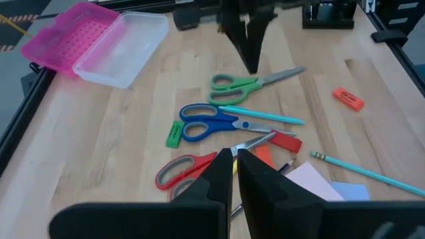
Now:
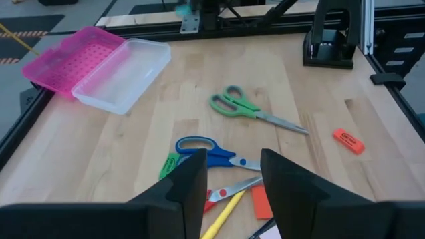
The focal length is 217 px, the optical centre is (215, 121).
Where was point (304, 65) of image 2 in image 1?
[303, 28]
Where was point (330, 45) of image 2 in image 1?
[330, 4]
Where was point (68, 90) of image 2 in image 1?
[69, 67]
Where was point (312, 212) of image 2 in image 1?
on the gripper
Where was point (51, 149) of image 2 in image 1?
[60, 125]
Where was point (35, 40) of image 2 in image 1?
[27, 24]
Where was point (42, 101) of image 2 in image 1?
[44, 82]
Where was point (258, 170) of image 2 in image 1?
[261, 131]
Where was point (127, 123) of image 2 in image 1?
[131, 96]
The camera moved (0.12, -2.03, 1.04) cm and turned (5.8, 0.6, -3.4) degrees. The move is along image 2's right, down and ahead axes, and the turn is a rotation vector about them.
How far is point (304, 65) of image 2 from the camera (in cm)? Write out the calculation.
Match in image 1: (303, 28)
Lens distortion: small
Corrected for the turn = (303, 28) rotated by (-5.8, -0.6, 3.4) degrees = (302, 58)
Disparity in y = 58 - 65 = -7 px, too small to triangulate
Depth ≈ 48.5 cm
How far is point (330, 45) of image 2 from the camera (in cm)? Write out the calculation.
Match in image 1: (330, 4)
Lens distortion: small
Corrected for the turn = (330, 4) rotated by (-5.8, -0.6, 3.4) degrees = (328, 38)
Disparity in y = 38 - 45 = -7 px, too small to triangulate
Depth ≈ 50.6 cm
